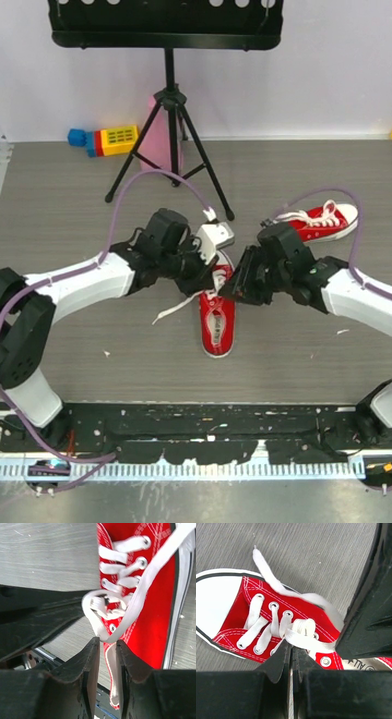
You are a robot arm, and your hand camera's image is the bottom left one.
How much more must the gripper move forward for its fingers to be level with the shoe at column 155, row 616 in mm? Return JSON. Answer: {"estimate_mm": 27}
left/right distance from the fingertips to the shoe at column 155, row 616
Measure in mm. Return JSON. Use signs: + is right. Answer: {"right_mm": 45}
